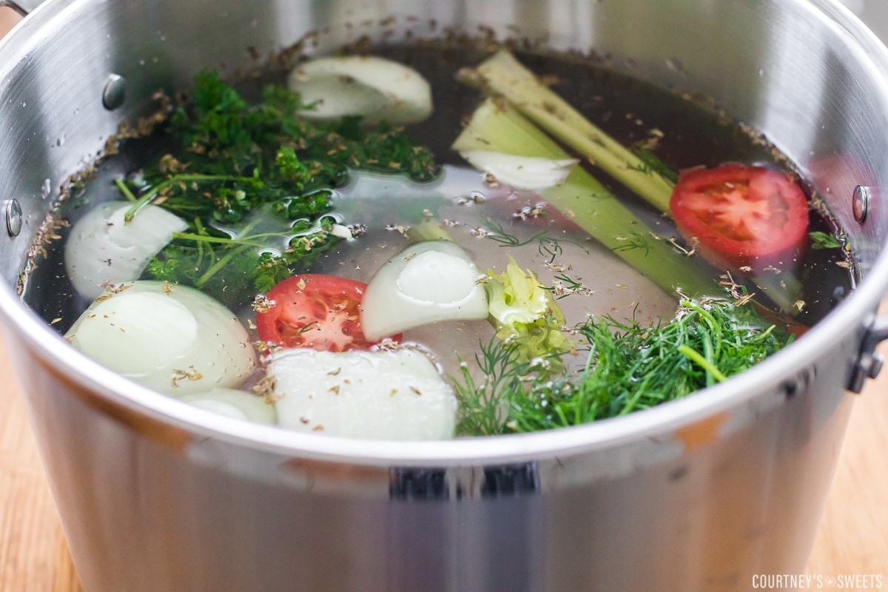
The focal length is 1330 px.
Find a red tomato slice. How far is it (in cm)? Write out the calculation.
Position in the image: (741, 217)
Edges: (671, 199), (806, 232)
Size in pixels = sqrt((806 - 671)^2 + (232 - 199)^2) = 139 px
Real size ≈ 5.4 cm
Distance = focal length * real size / size in pixels = 1330 * 5.4 / 139 = 51.7 cm
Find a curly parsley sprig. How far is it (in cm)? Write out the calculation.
Position in the image: (254, 185)
Edges: (127, 217), (407, 137)
Size in pixels = sqrt((407 - 127)^2 + (217 - 137)^2) = 291 px
Real size ≈ 11.6 cm
Distance = focal length * real size / size in pixels = 1330 * 11.6 / 291 = 53.0 cm
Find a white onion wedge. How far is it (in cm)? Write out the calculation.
Position in the image: (166, 338)
Edges: (77, 320), (254, 357)
Size in pixels = sqrt((254 - 77)^2 + (357 - 320)^2) = 181 px
Real size ≈ 6.0 cm
Distance = focal length * real size / size in pixels = 1330 * 6.0 / 181 = 44.1 cm
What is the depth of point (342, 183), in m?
0.530
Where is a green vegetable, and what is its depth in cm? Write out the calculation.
Position in the image: (602, 149)
Edges: (485, 61), (799, 298)
Size in pixels = sqrt((799 - 485)^2 + (298 - 61)^2) = 393 px
Real size ≈ 16.5 cm
Distance = focal length * real size / size in pixels = 1330 * 16.5 / 393 = 55.8 cm
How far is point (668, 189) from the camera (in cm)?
53.0
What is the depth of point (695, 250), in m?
0.499
